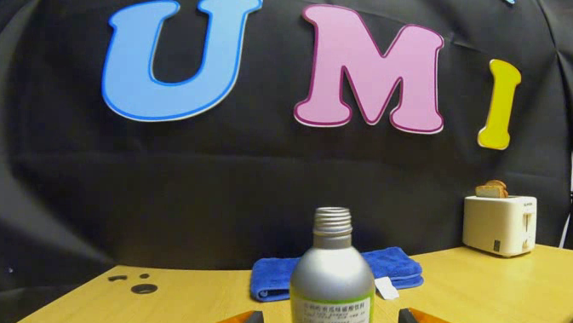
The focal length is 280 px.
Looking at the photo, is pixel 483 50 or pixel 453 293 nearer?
pixel 453 293

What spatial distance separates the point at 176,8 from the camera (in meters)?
0.48

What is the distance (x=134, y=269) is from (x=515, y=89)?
114.4 cm

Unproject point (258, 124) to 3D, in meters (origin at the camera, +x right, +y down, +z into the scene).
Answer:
(-0.055, -0.080, 0.518)

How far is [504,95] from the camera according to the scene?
1.904 feet

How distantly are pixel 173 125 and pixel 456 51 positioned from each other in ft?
2.35

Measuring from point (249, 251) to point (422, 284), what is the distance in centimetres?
35.0

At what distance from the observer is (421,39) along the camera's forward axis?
1.823ft

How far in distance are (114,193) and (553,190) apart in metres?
1.25

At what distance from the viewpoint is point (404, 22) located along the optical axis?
547mm

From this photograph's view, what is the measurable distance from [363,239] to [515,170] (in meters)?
0.52

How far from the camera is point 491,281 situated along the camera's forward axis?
1.160ft

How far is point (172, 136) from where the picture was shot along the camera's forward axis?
49.9 centimetres

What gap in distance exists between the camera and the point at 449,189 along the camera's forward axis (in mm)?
583

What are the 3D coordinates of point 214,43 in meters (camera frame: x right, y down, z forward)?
(-0.151, -0.268, 0.490)

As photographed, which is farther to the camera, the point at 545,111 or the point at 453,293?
the point at 545,111

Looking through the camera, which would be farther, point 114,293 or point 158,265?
point 158,265

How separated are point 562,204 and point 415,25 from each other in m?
0.84

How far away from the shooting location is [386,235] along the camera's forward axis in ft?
1.88

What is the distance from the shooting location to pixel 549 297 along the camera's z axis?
0.23 m

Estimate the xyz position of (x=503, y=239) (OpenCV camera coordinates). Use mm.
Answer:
(511, 203, 469)
